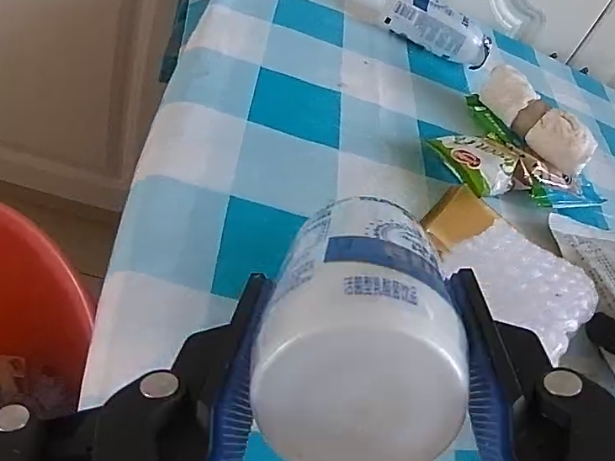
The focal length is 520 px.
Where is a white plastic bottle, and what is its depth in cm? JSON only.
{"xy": [413, 14], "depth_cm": 40.8}
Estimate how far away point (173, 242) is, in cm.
21.6
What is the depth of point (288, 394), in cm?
8.0
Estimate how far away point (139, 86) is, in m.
0.58
